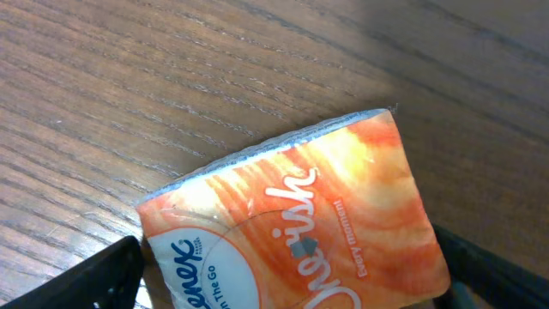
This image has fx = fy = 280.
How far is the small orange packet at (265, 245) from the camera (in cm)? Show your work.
Real size ≈ 7.2 cm
Edges: (164, 280), (418, 195)
Apparent size = √((418 − 164)² + (280 − 195)²) = 268 px
Depth = focal length × real size ÷ apparent size = 280 × 7.2 ÷ 268 = 7.5 cm
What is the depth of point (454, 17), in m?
0.10
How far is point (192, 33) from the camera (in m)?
0.10
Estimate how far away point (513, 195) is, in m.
0.10
